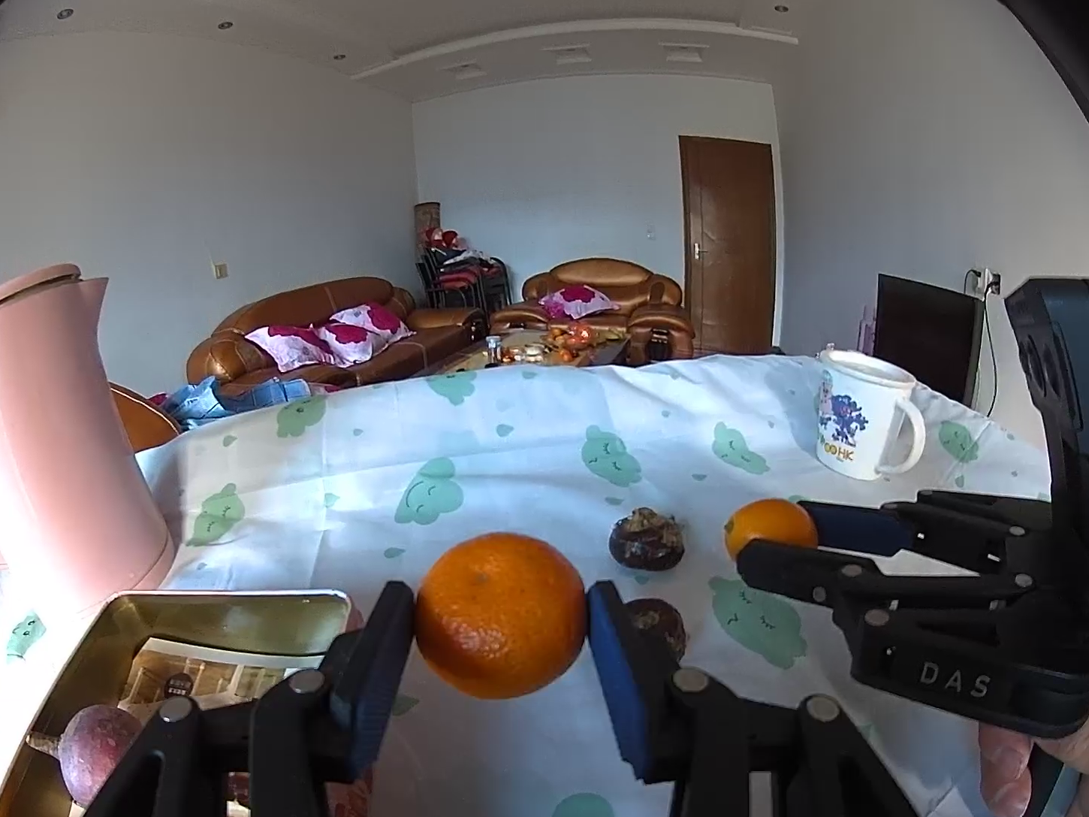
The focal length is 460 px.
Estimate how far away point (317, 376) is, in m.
1.947
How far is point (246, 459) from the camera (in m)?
0.339
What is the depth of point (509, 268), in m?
4.138
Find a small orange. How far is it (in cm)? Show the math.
Pixel: (502, 608)
Edges: (415, 615), (586, 615)
Size in pixels = 586 - 415 = 171 px
Actual size ≈ 4.3 cm
Depth = focal length · actual size / size in pixels = 460 · 4.3 / 171 = 11.6 cm
